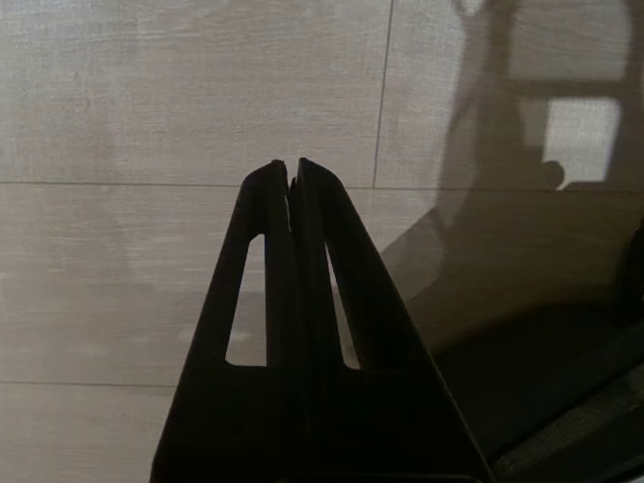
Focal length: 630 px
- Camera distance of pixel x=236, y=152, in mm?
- About 473 mm from the camera.
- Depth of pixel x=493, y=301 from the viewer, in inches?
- Somewhere near 21.9 in.
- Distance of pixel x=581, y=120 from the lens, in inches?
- 19.3 in from the camera.
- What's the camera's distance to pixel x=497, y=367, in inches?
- Depth: 20.2 in.
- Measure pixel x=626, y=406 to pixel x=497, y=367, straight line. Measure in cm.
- 17.3 cm or so.
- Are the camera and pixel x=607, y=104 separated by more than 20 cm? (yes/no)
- Yes.
